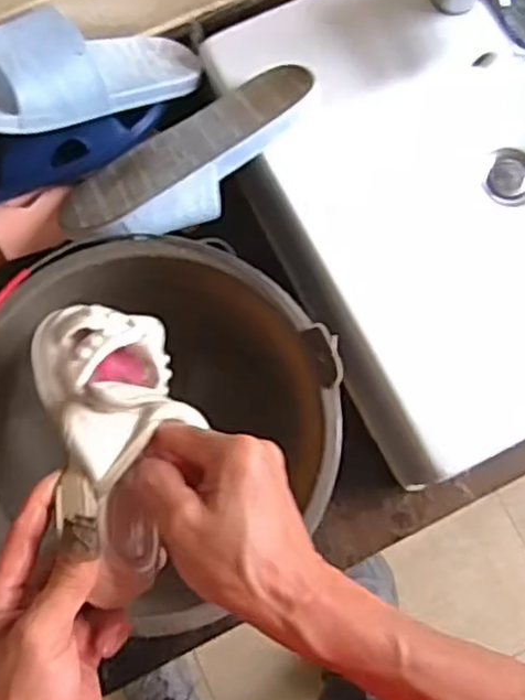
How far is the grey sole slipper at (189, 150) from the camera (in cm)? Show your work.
Opposite edges: (63, 231), (314, 83)
Actual size across the line of sight ≈ 24.9 cm
Size in the image = √((314 − 63)² + (231 − 83)²) = 291 px
Focal length ≈ 760 px
Distance from the camera = focal length × actual size / size in the image = 760 × 24.9 / 291 = 65.0 cm
